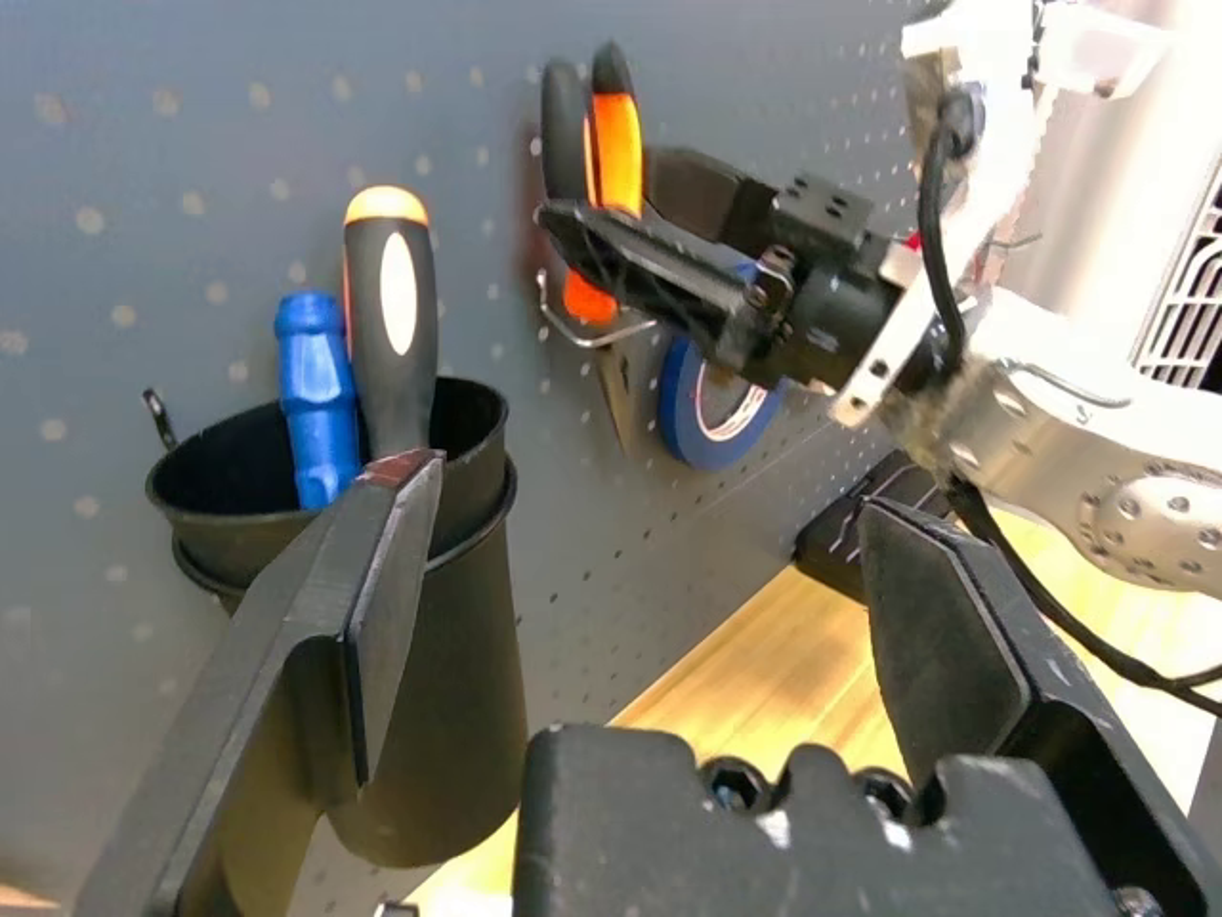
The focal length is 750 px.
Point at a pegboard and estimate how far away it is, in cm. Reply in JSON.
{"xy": [188, 148], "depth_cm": 19.7}
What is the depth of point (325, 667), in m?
0.079
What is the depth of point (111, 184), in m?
0.187
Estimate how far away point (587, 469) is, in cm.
35.3
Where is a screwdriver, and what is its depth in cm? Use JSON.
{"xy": [388, 253], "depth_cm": 20.5}
